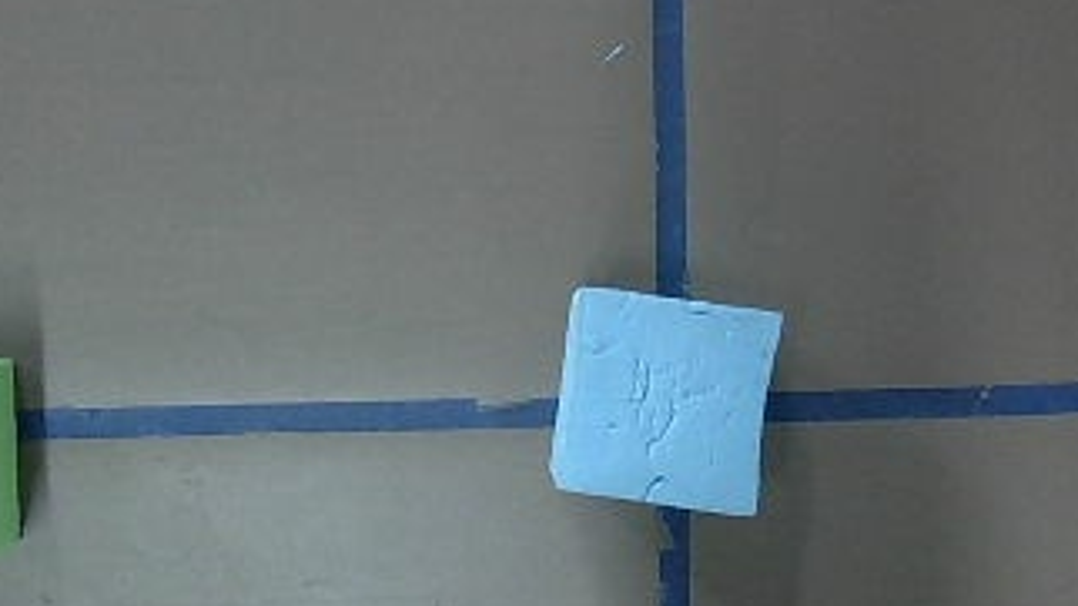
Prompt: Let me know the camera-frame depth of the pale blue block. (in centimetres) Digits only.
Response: 44.5

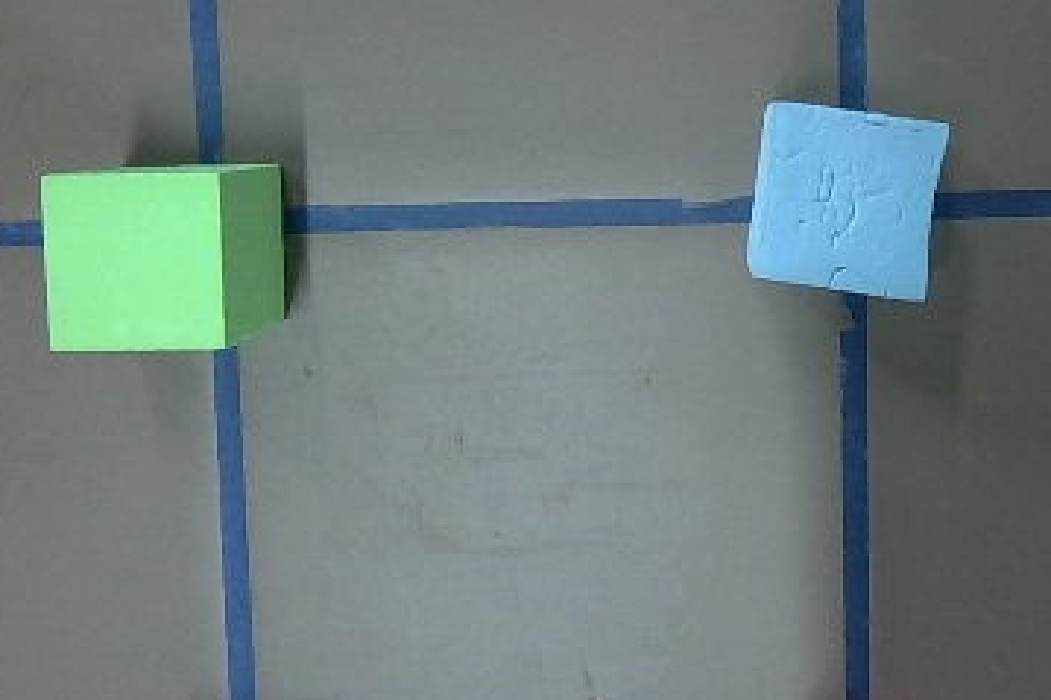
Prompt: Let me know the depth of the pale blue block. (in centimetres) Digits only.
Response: 44.9

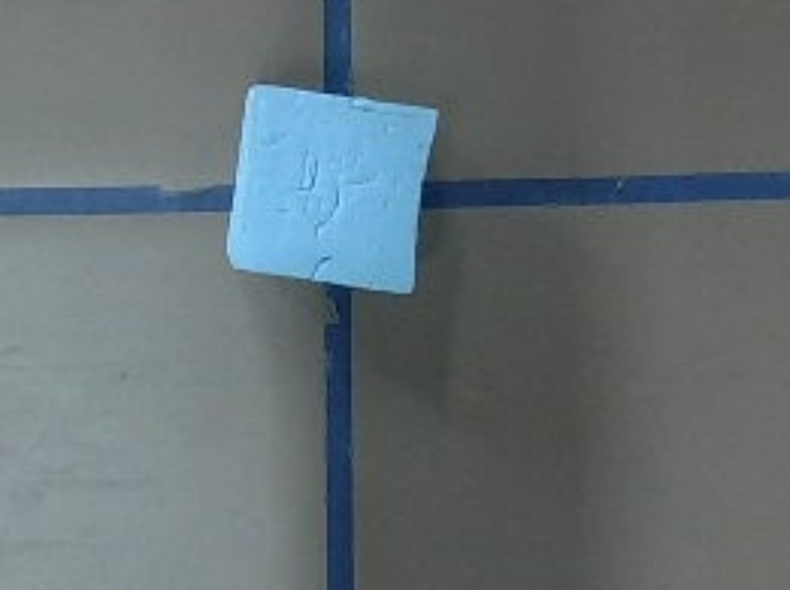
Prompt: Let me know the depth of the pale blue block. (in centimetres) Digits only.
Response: 44.5

